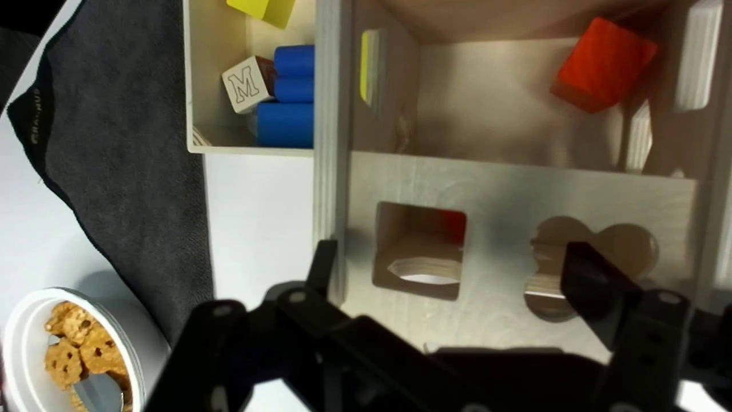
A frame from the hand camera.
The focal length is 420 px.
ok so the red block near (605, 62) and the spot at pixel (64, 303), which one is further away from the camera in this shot The spot at pixel (64, 303)
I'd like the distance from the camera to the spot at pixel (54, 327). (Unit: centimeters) 37.7 centimeters
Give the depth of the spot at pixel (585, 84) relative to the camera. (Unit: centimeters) 21.2 centimeters
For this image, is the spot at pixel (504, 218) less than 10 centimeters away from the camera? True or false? False
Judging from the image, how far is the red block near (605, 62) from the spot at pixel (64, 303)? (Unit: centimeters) 44.3 centimeters
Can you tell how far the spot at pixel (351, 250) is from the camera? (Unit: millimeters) 165 millimeters
